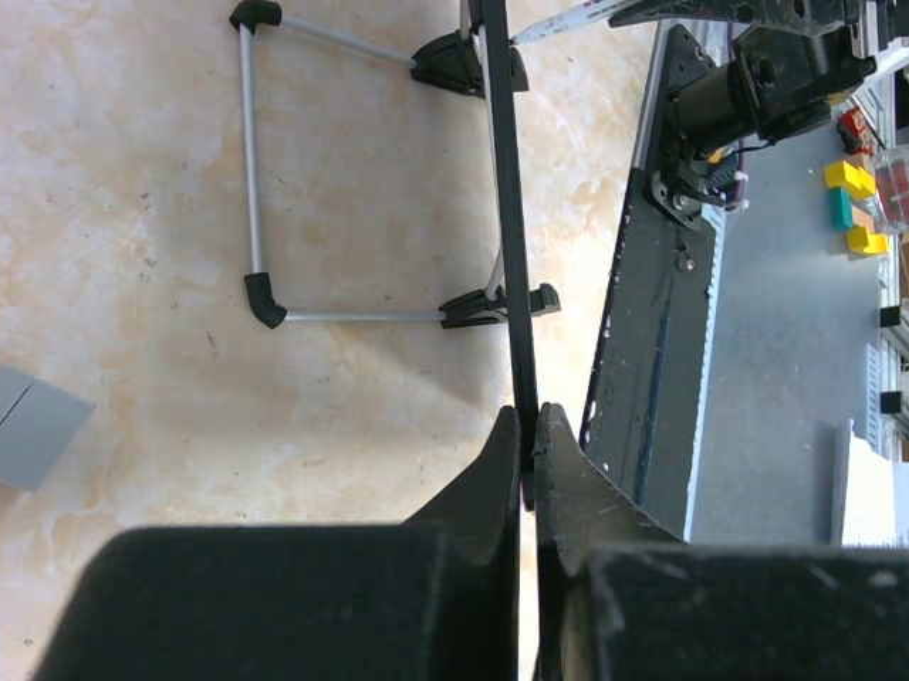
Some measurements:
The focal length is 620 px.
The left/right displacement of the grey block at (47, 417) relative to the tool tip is 0.157 m to the left.
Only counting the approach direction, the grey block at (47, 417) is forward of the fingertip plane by 0.026 m.
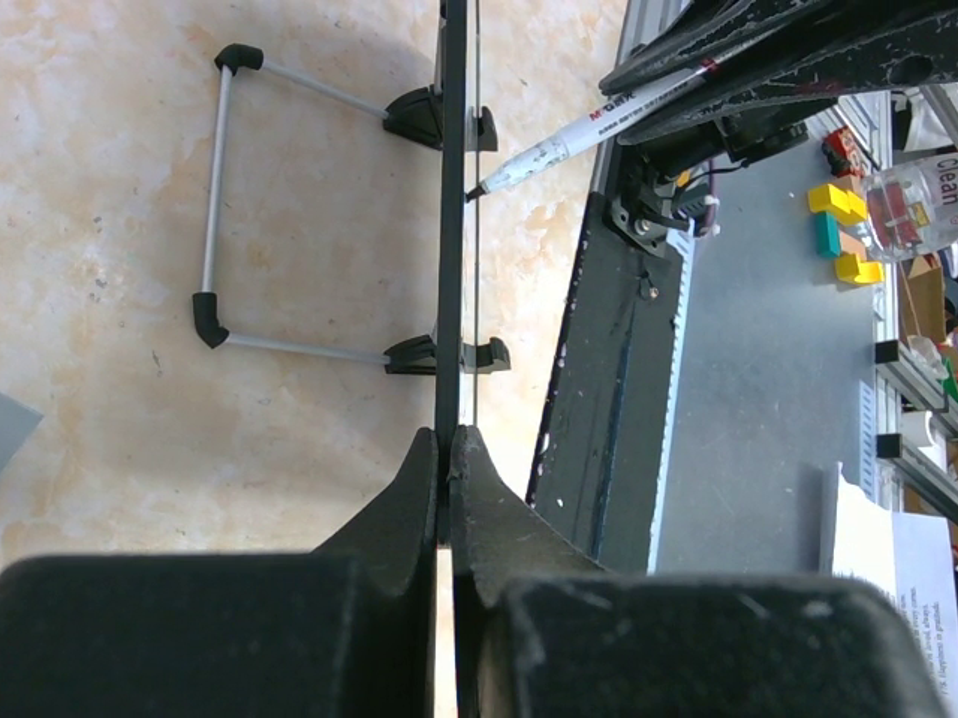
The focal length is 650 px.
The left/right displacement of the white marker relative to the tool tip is 0.050 m to the right.
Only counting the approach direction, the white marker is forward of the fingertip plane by 0.109 m.
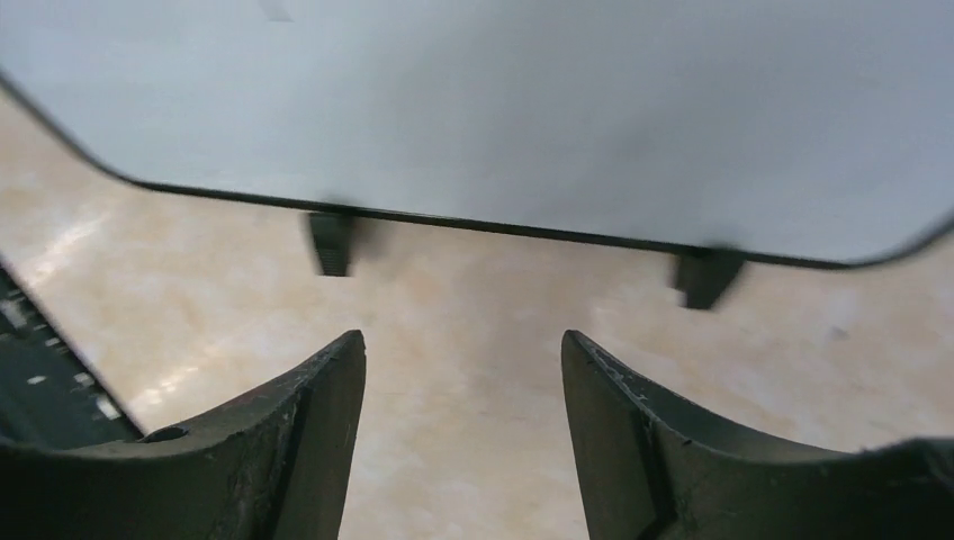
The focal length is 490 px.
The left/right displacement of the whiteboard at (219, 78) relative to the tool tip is 0.067 m to the left.
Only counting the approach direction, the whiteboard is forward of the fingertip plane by 0.047 m.
